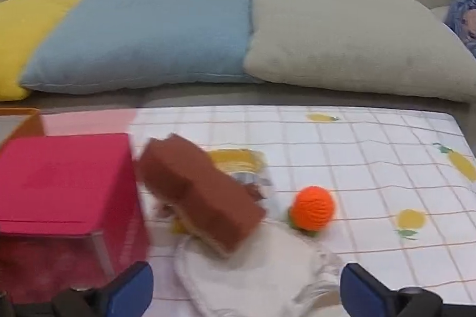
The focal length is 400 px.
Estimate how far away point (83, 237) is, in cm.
22.0
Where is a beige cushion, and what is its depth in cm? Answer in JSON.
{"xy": [328, 36], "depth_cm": 61.3}
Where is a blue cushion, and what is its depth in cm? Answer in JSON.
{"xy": [164, 33], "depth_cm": 63.5}
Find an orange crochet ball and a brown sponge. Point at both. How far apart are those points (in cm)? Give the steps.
Orange crochet ball: at (313, 206), depth ~ 36.3 cm
Brown sponge: at (214, 206), depth ~ 31.9 cm
Difference across the image ~ 8.8 cm
Depth difference = 36.3 - 31.9 = 4.4 cm
Total distance = sqrt(difference across the image**2 + depth difference**2) = sqrt(8.8**2 + 4.4**2) = 9.8 cm
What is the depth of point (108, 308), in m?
0.10
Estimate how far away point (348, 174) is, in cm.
46.4
